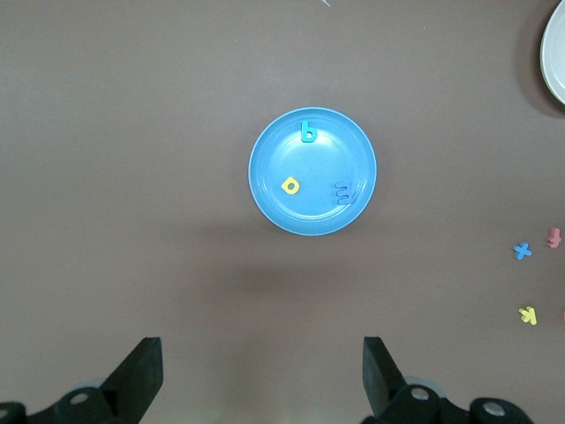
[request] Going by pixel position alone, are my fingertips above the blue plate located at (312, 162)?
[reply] No.
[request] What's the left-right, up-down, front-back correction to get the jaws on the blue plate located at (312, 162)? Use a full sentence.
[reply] The displacement from the fingertips to the blue plate located at (312, 162) in the end-effector frame is 0.053 metres right, 0.112 metres up and 0.387 metres forward.
